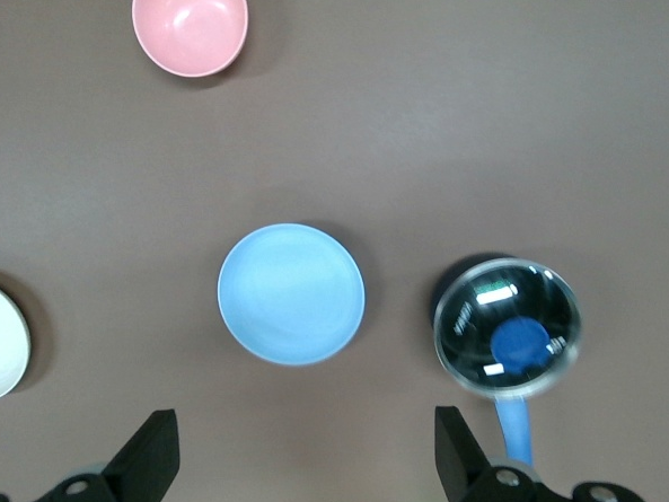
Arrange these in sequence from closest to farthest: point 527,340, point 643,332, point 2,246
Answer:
point 527,340, point 643,332, point 2,246

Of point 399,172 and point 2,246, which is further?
point 2,246

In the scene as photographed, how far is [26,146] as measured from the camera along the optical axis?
0.599 m

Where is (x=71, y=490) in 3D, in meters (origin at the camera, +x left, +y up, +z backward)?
(0.062, -0.056, -0.101)

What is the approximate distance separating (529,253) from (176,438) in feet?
1.742

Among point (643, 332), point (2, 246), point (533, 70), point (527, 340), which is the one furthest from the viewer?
point (2, 246)

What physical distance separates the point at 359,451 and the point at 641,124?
578 millimetres

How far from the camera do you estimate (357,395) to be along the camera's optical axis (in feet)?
2.044

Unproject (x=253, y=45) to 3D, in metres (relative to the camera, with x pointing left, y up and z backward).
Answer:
(0.103, 0.261, -0.556)

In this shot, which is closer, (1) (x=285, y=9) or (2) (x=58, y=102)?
(1) (x=285, y=9)

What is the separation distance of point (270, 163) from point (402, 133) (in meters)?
0.176

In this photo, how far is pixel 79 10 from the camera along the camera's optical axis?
0.565 metres

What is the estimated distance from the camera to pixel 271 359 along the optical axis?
0.603 m

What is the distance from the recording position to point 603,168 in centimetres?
55.0

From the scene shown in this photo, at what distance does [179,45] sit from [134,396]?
497mm

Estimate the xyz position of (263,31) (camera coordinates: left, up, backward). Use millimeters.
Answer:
(90, 278, -553)

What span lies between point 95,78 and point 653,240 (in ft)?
2.500

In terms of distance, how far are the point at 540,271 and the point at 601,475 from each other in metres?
0.350

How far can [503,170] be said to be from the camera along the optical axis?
22.02 inches

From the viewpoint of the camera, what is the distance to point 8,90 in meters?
0.588

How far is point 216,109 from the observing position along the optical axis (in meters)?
0.573

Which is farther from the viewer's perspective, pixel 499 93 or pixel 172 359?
pixel 172 359

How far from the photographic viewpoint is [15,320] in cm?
62.4
